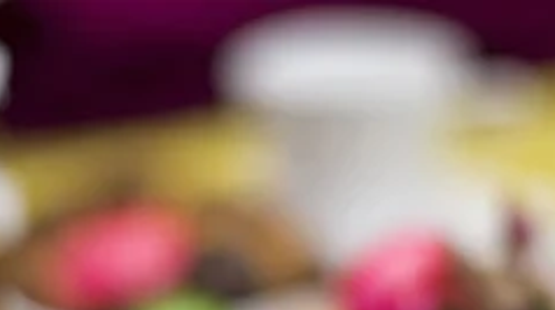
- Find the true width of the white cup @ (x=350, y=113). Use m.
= 0.090
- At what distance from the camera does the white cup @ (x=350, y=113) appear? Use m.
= 0.954
